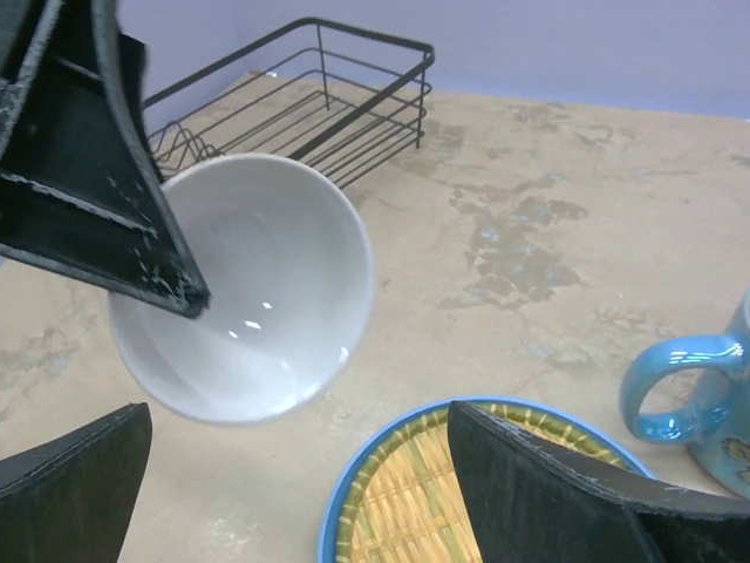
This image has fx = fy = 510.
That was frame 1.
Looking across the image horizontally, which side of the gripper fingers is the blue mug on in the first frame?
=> right
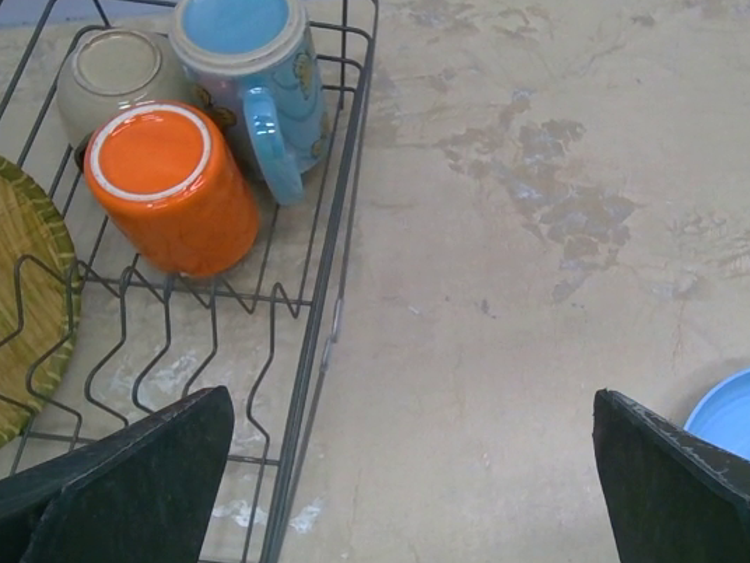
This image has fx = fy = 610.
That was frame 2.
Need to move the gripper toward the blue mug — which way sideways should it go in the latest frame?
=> left
